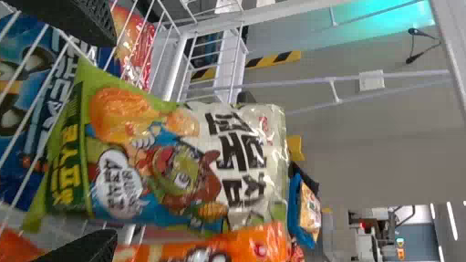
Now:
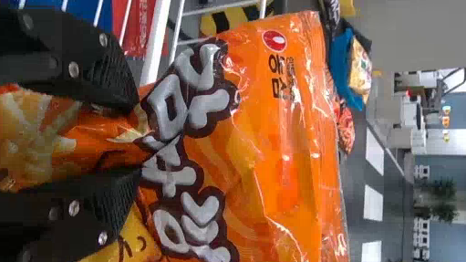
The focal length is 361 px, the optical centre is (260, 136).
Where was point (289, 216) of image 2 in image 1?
out of view
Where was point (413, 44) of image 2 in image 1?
[356, 185]
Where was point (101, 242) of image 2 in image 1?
out of view
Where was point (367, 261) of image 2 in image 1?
out of view
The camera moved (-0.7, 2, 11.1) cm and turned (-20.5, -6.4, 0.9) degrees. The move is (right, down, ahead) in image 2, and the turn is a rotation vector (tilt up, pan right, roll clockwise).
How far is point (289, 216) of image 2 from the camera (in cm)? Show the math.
Match in image 1: out of view, so can't triangulate
Estimated depth ≈ 16.7 cm
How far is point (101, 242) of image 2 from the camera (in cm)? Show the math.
Match in image 1: out of view, so can't triangulate
Estimated depth ≈ 14.1 cm
